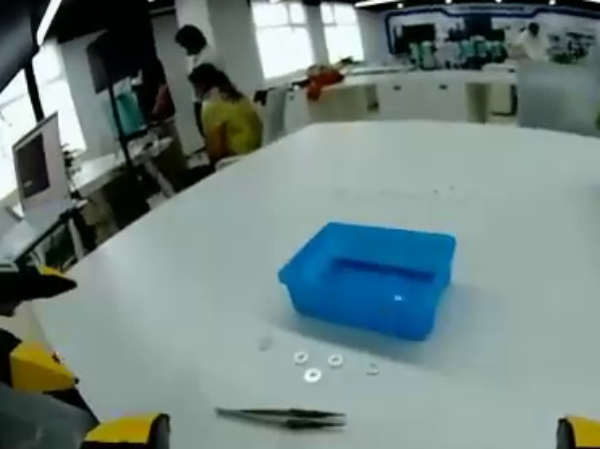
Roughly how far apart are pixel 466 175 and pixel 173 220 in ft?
1.968

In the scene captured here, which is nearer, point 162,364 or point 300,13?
point 162,364

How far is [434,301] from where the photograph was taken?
280mm

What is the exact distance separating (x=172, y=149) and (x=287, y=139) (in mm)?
1622

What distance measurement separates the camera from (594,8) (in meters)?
2.730

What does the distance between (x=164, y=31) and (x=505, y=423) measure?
15.758 ft

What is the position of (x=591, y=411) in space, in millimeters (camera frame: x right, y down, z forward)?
(227, 148, 167)

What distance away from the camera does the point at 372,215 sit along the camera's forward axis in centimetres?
52.6

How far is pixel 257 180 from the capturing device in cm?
79.5

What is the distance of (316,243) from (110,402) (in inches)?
12.23

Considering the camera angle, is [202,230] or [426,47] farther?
[426,47]

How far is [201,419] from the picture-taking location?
10.61 inches

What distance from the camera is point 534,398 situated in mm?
202

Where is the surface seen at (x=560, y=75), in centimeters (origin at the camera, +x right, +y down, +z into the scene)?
(114.8, -73.8, 113.0)

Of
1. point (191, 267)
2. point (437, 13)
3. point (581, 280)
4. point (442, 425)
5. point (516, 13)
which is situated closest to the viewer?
point (442, 425)

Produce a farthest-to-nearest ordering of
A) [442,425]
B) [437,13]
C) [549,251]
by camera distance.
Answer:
[437,13] > [549,251] > [442,425]

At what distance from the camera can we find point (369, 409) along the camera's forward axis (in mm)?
244

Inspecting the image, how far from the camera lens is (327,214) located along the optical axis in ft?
1.845

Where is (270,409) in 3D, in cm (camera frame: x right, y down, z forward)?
(-3.0, 15.8, 26.5)

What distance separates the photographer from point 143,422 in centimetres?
9.2

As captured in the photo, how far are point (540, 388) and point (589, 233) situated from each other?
0.949 ft

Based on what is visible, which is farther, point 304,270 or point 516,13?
point 516,13

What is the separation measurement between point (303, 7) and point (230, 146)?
165.10 inches
